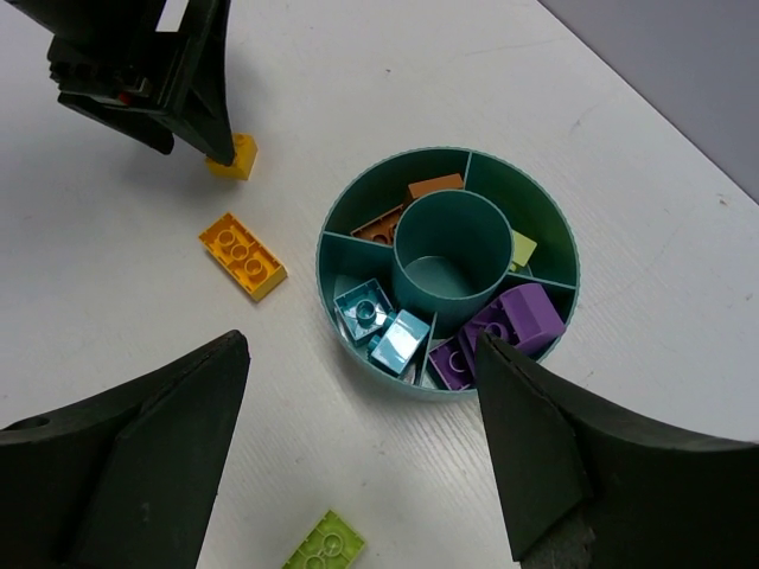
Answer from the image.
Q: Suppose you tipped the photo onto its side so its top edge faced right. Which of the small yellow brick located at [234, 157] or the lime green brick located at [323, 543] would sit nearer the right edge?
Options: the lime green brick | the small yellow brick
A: the small yellow brick
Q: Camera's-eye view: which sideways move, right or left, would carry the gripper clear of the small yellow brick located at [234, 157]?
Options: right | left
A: right
